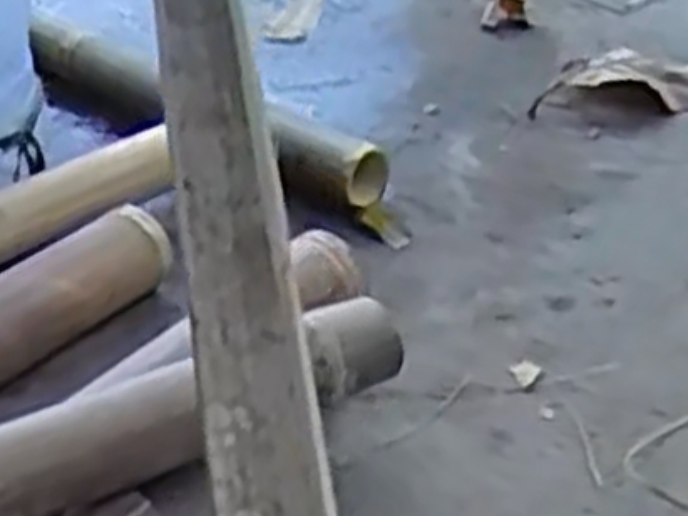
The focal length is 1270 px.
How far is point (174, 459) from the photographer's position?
0.826 m

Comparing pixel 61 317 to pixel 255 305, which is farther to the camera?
pixel 61 317

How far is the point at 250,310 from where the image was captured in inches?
13.99

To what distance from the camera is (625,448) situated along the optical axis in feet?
3.029

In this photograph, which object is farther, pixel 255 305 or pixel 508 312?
pixel 508 312

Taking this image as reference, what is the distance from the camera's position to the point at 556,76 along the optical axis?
4.498 feet

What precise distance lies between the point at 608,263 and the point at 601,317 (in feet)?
0.218

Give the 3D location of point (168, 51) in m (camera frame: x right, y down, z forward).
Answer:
(-0.058, -0.068, 0.417)

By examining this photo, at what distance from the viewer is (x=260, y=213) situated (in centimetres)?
36.9

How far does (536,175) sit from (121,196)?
418 mm

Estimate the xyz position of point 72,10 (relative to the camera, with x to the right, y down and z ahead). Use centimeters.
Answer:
(-39.8, -36.2, 183.9)

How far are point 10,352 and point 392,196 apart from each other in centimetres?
45.2

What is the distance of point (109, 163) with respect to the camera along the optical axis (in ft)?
3.798

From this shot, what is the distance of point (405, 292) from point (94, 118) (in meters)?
0.550

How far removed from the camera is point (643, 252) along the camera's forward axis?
1145 millimetres

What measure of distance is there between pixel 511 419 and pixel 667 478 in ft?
0.392

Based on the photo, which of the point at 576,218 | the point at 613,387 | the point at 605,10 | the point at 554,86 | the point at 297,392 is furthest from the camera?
the point at 605,10

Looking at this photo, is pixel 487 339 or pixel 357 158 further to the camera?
pixel 357 158

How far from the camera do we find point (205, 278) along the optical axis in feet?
1.172

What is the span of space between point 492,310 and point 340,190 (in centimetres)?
21.1

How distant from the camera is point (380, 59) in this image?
149.8cm

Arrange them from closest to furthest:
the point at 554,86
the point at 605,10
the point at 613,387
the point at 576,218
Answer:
the point at 613,387
the point at 576,218
the point at 554,86
the point at 605,10

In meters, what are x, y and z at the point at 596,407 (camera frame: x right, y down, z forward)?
(0.189, 0.112, 0.969)
